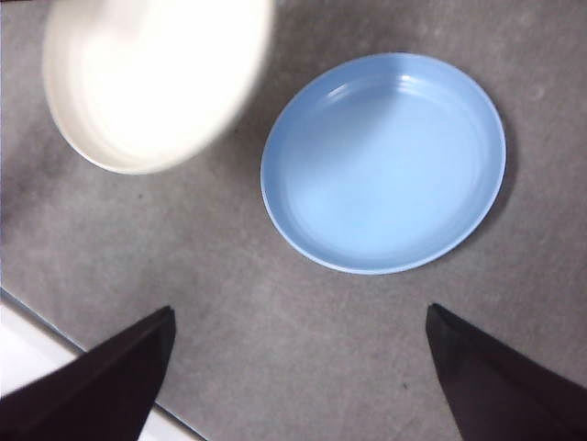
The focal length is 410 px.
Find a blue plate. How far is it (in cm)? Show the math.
Location: (383, 164)
Edge pixels: (262, 163), (504, 163)
Span in the image = 504 − 262 = 242 px
True span ≈ 19.7 cm
Depth = focal length × true span ÷ span in the image = 410 × 19.7 ÷ 242 = 33.4 cm
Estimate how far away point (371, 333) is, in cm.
31.7
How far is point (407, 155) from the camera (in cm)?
35.6
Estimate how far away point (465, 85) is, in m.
0.343
